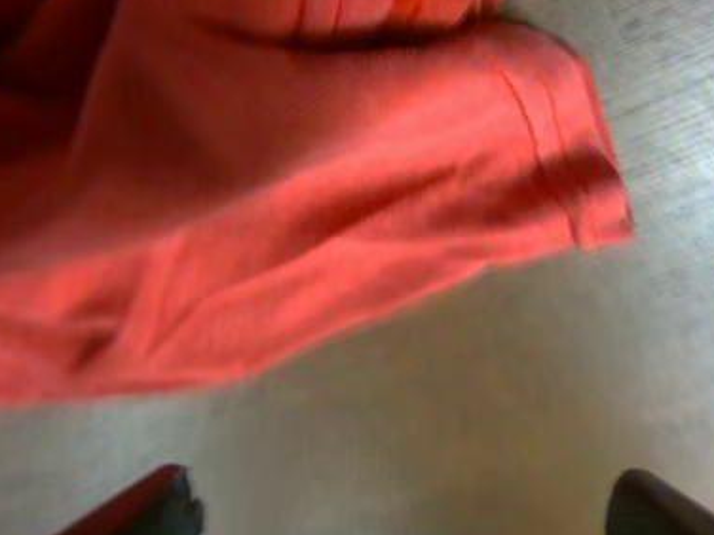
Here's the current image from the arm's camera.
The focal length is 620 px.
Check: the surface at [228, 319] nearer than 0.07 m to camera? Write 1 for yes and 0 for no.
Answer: 0
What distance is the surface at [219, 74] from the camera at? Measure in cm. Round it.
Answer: 10 cm
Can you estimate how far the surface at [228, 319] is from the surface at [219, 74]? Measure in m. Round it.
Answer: 0.08 m
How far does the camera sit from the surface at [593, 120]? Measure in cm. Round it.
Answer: 14 cm
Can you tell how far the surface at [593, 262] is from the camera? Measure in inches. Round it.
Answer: 6 in
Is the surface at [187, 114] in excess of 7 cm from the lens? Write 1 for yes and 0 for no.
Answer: 1
